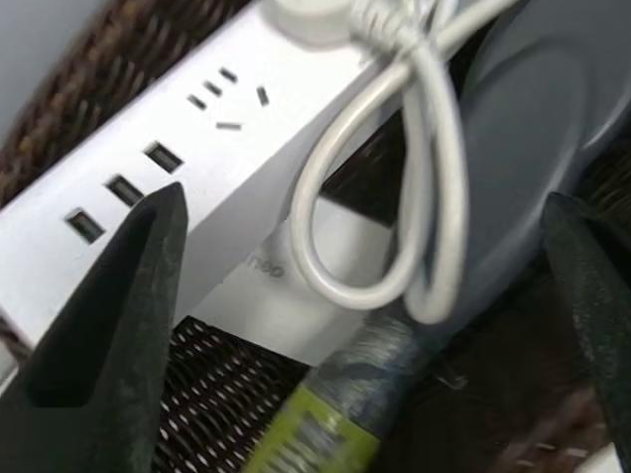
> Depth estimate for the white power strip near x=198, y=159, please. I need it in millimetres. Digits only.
183
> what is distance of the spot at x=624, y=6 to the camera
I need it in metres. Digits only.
0.191
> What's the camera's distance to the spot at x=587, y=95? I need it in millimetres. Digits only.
191
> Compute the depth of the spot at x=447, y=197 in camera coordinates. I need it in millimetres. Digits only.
170
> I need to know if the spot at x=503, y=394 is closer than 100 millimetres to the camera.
No
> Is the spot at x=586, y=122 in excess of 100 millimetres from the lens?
Yes
